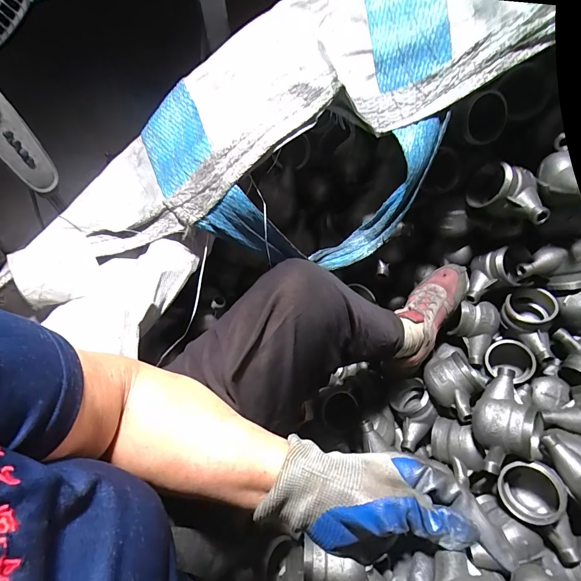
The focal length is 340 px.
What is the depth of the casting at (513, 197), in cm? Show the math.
Endpoints: (467, 186), (550, 212)
Real span ~ 14.2 cm
Span in the image = sqrt((550 - 467)**2 + (212 - 186)**2) = 87 px
Distance = focal length * real span / span in the image = 340 * 14.2 / 87 = 55.5 cm
